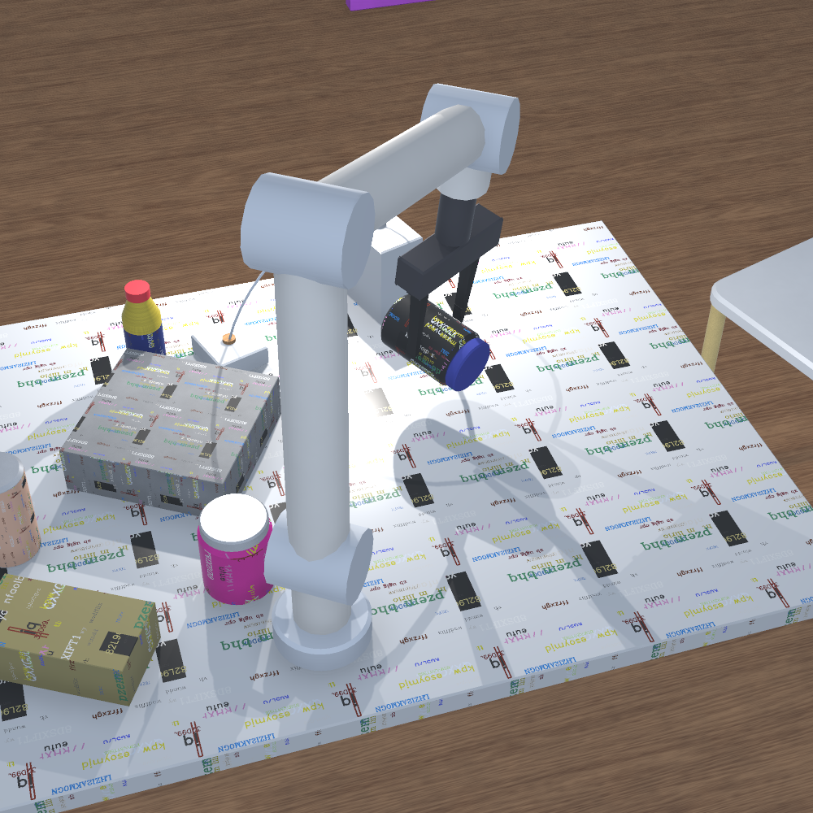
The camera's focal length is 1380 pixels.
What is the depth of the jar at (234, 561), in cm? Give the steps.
Physical span ≈ 11.9 cm
Opposite edges: (233, 493), (236, 604)
Span in the image = √((236 - 233)² + (604 - 493)²) = 111 px
Distance = focal length × physical span / span in the image = 1380 × 11.9 / 111 = 147.9 cm
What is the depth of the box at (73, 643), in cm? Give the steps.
Physical span ≈ 10.6 cm
Opposite edges: (64, 692), (84, 589)
Span in the image = √((84 - 64)² + (692 - 589)²) = 105 px
Distance = focal length × physical span / span in the image = 1380 × 10.6 / 105 = 139.3 cm
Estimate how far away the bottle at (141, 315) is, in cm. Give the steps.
Physical span ≈ 9.0 cm
Opposite edges: (136, 280), (146, 350)
Span in the image = √((146 - 136)² + (350 - 280)²) = 71 px
Distance = focal length × physical span / span in the image = 1380 × 9.0 / 71 = 174.9 cm
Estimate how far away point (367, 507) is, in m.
1.603
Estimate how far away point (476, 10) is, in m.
4.072
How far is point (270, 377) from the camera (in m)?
1.676
